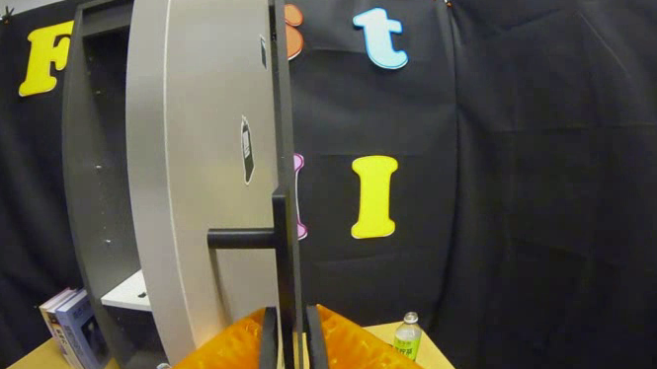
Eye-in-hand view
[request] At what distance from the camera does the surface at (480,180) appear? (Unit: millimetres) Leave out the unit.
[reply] 1043
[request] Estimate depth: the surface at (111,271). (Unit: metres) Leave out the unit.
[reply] 0.474
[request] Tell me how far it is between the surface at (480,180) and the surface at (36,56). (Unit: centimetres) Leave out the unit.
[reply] 159.3
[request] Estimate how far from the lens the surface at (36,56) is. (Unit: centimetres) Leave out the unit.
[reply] 64.6
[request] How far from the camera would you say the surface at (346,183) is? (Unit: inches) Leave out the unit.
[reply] 41.0
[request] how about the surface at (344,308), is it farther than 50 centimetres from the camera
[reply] yep
